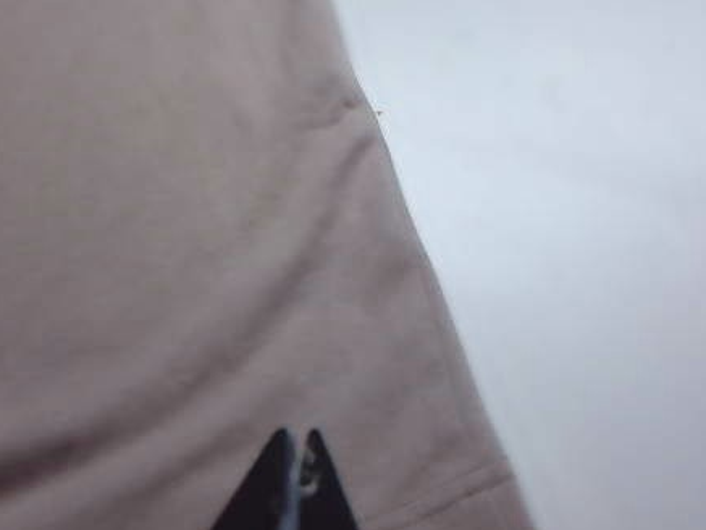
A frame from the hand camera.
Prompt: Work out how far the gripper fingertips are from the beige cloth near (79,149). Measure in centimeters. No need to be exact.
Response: I estimate 25 centimeters.

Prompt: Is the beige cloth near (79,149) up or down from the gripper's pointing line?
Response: Shift down.

